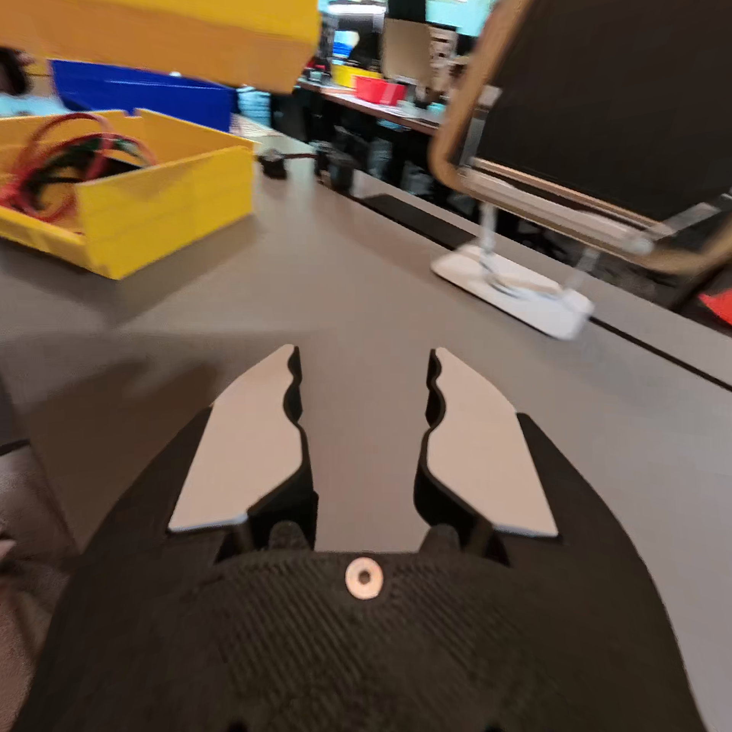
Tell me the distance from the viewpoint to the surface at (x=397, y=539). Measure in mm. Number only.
210
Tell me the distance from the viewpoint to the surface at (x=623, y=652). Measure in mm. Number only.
46
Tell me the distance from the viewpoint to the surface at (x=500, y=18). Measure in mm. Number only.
348
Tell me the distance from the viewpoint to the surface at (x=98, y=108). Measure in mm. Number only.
692
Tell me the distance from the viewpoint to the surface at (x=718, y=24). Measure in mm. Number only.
265
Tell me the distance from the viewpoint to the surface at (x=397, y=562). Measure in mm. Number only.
53
